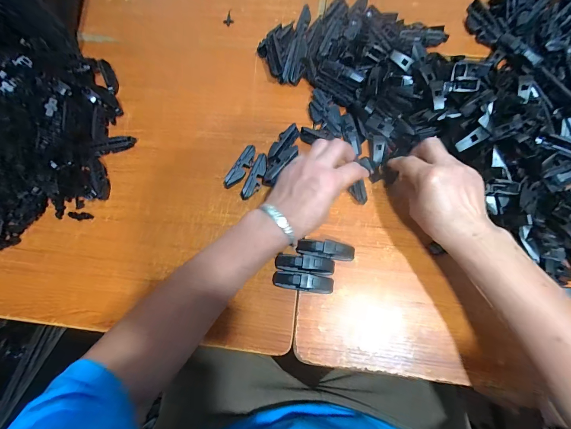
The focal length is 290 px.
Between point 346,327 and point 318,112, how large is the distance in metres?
0.315

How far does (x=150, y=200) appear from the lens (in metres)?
0.421

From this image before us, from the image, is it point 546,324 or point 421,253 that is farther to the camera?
point 421,253

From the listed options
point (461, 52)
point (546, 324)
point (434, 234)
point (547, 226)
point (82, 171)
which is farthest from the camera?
point (461, 52)

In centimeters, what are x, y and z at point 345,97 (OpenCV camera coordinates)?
(9.5, -18.5, 45.3)

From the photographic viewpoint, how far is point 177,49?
0.533 metres

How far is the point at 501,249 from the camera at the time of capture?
0.282 m

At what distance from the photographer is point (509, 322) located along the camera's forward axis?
0.263 meters

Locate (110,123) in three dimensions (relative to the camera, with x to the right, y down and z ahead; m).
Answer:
(-0.298, -0.154, 0.487)

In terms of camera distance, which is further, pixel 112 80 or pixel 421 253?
pixel 112 80

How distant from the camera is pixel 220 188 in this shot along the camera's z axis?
1.400ft

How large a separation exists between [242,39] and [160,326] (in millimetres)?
517

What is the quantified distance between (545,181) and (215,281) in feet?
1.443

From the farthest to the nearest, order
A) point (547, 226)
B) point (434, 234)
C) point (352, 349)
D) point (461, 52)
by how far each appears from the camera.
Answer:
1. point (461, 52)
2. point (547, 226)
3. point (352, 349)
4. point (434, 234)

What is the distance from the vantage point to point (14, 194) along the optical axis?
41.3 cm

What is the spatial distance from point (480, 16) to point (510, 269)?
0.480 metres

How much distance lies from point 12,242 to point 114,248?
0.508 ft

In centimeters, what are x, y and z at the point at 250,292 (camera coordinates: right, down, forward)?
(-4.6, 10.2, 37.0)

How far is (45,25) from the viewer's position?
47.9cm

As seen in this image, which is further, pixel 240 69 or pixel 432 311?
pixel 240 69

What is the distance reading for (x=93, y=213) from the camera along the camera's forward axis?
1.405 ft

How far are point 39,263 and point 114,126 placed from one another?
0.242 meters

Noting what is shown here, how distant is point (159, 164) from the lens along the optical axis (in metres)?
0.435
